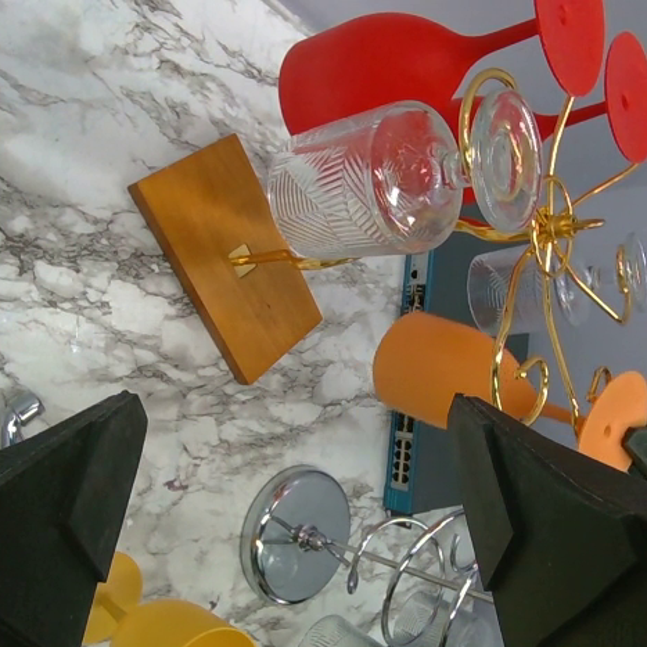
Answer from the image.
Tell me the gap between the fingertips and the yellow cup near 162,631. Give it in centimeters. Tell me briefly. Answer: I'd put it at 26.6 centimetres.
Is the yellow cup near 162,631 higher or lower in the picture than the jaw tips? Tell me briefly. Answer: The yellow cup near 162,631 is lower in the picture.
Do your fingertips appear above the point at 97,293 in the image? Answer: No.
